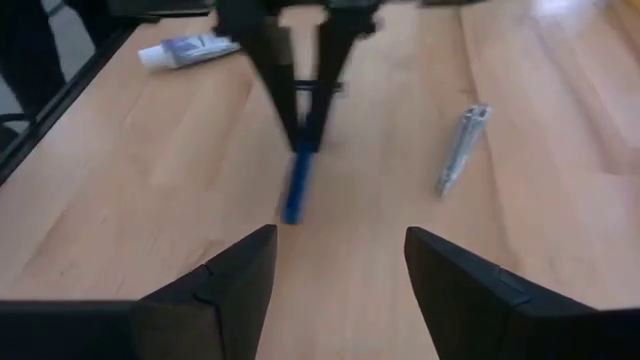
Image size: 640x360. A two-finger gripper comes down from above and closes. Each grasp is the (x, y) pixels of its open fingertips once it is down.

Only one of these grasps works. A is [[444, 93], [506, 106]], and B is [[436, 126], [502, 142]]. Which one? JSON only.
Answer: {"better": "B", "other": "misses"}

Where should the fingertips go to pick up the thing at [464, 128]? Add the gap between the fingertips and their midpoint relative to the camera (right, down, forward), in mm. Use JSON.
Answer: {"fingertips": [[437, 140], [484, 159]], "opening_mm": 33, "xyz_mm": [98, -21, 221]}

